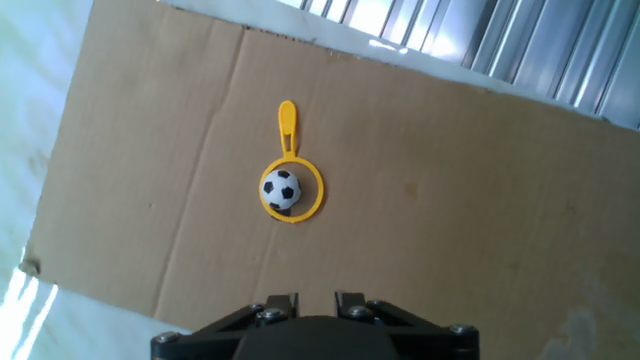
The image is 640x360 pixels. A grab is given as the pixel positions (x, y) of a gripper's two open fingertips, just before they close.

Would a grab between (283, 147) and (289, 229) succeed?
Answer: Yes

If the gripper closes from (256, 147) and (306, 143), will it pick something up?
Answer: No

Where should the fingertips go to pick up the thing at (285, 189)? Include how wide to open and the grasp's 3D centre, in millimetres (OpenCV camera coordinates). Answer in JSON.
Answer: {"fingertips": [[279, 158], [289, 219]], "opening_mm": 57, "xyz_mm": [-35, 12, 411]}

